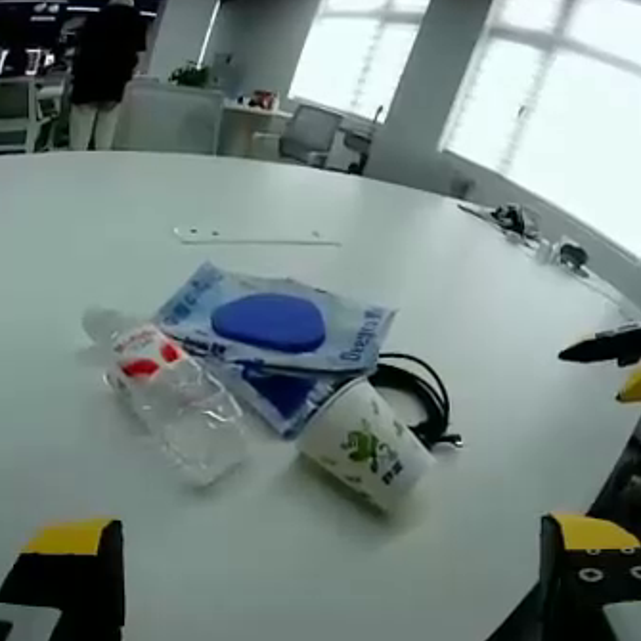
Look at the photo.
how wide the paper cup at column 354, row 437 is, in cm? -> My estimate is 8 cm.
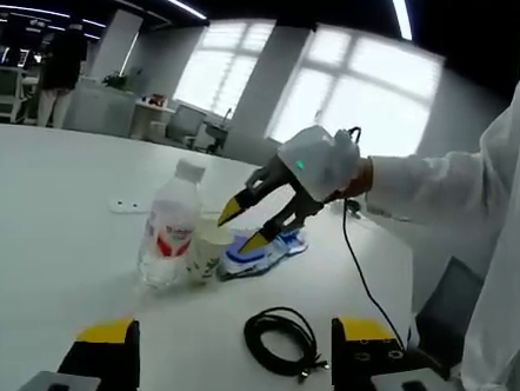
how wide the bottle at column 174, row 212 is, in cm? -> My estimate is 5 cm.
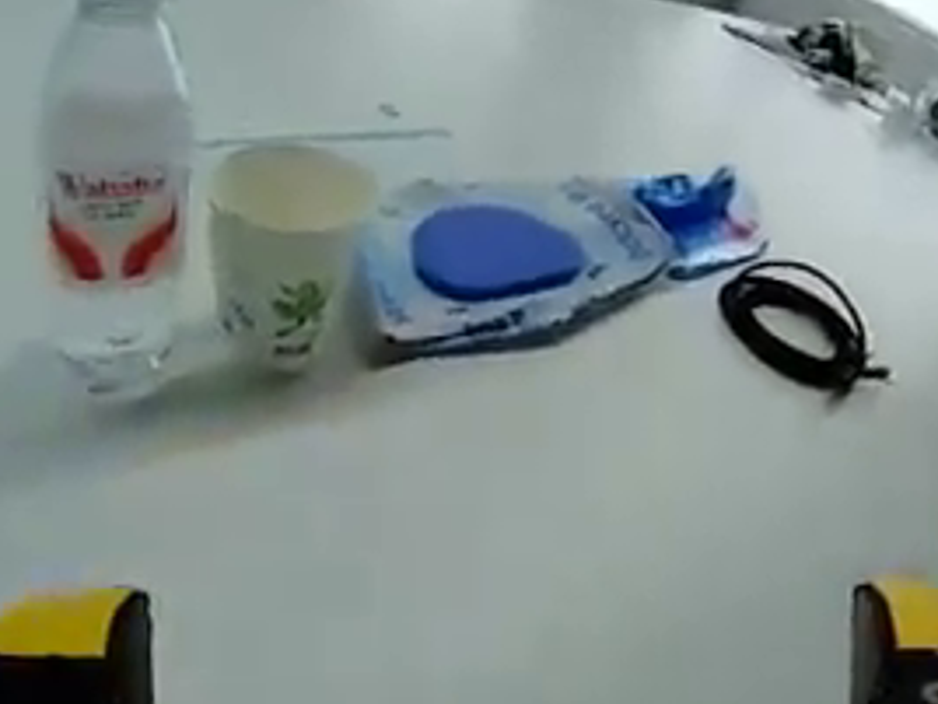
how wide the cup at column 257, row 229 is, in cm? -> My estimate is 6 cm.
